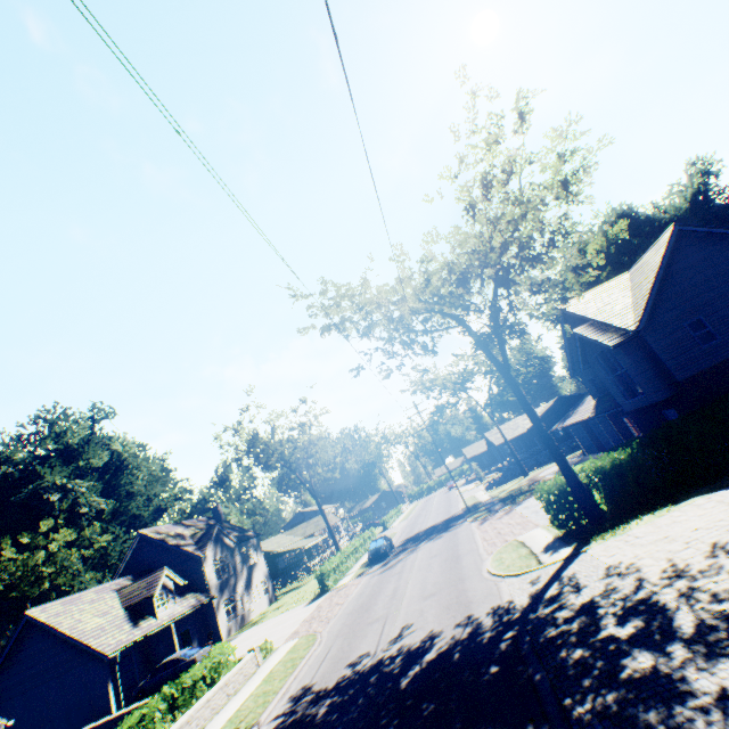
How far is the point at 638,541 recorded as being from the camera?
39.5 feet

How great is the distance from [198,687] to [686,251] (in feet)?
109

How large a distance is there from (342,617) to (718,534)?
56.8ft

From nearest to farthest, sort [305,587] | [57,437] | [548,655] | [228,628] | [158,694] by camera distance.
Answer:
1. [548,655]
2. [158,694]
3. [228,628]
4. [305,587]
5. [57,437]

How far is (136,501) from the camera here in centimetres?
5862

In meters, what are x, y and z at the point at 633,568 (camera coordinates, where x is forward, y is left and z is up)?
(10.48, -7.74, -5.88)

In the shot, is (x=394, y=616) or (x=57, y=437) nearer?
(x=394, y=616)

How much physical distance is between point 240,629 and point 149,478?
42.9 metres

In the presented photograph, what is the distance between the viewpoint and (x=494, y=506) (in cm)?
3158

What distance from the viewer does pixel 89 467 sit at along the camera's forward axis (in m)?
52.9

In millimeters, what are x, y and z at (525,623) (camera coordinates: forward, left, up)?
(10250, -4532, -7287)

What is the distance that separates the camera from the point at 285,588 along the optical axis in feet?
151

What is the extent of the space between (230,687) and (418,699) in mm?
11375

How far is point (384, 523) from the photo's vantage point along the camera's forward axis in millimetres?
59719

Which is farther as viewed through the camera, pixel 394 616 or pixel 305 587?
pixel 305 587

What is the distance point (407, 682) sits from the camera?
1018 centimetres

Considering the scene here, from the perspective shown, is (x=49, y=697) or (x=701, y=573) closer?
(x=701, y=573)

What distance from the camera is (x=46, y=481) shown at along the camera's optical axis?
46688 millimetres

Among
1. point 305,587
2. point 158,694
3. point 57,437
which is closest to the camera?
point 158,694

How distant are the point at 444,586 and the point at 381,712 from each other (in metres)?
8.42

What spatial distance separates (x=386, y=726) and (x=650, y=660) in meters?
6.05

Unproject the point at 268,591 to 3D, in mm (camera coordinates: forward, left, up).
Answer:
(39000, 10298, -24314)

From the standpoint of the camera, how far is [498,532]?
21953mm
